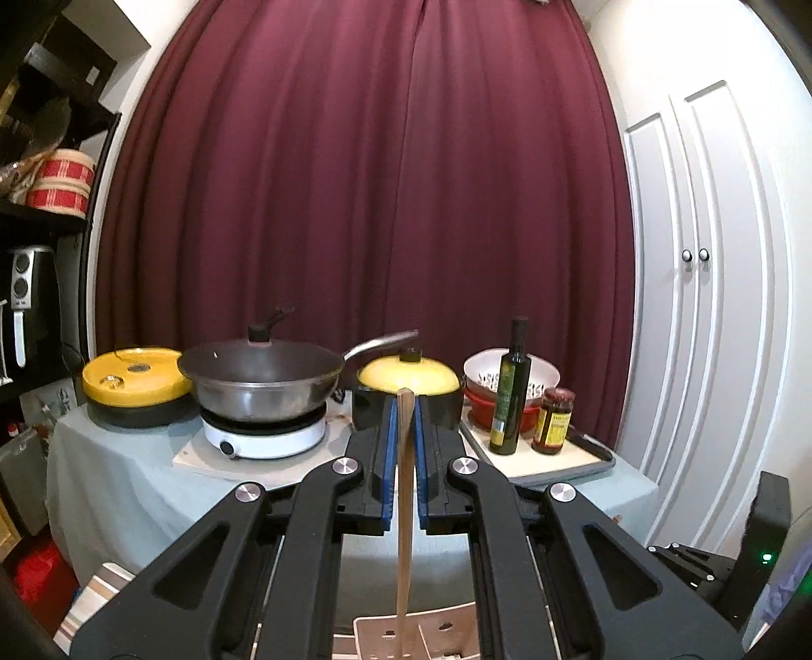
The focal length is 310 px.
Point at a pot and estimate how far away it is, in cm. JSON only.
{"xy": [427, 376], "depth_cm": 55.0}
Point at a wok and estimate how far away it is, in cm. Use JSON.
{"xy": [243, 379], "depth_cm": 42.3}
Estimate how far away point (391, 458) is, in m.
0.088
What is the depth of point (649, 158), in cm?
74.1
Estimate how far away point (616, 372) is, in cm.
81.3
